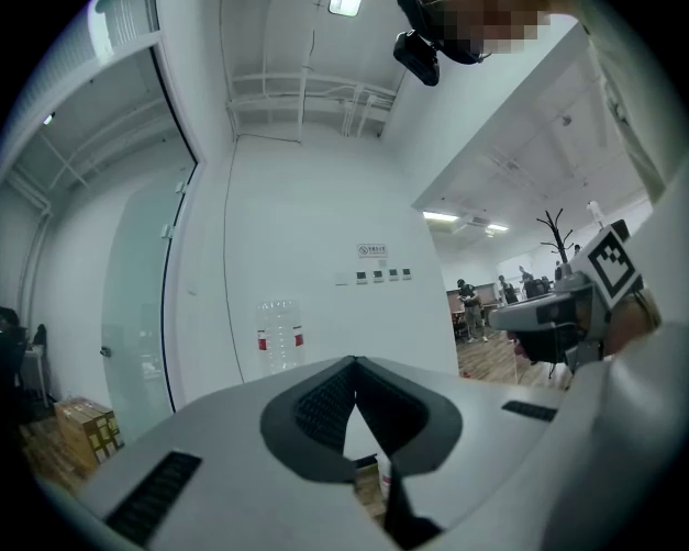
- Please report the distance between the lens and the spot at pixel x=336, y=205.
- 131.8 cm
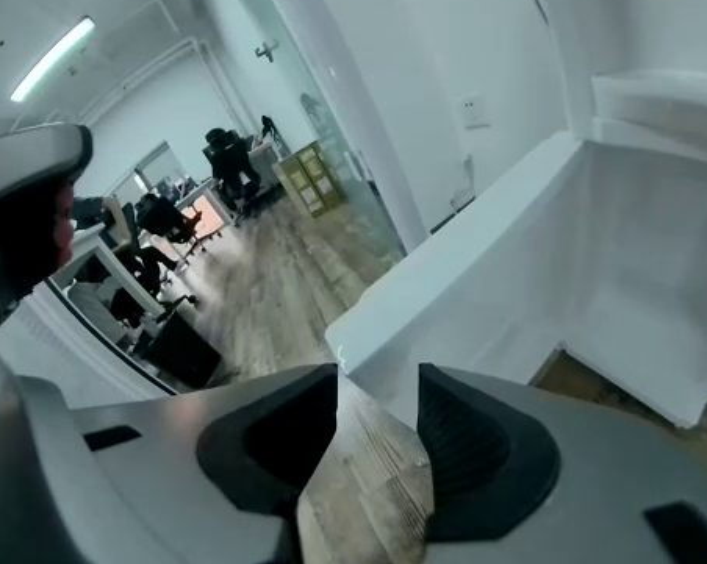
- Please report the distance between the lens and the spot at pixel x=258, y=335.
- 95.7 cm
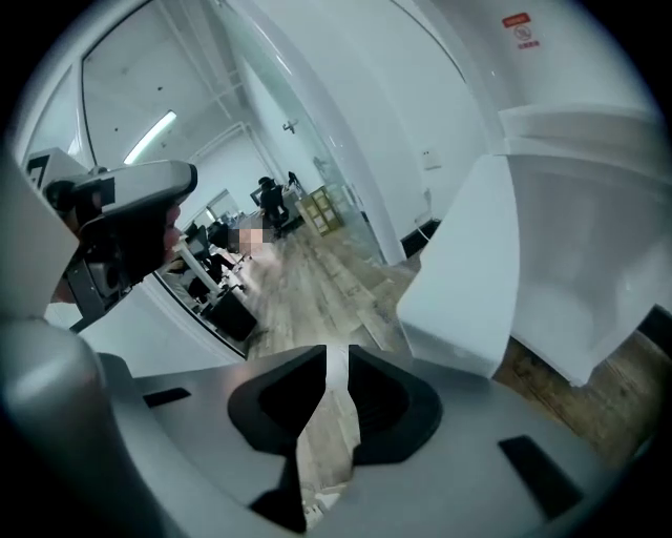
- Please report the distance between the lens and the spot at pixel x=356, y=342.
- 51.7 cm
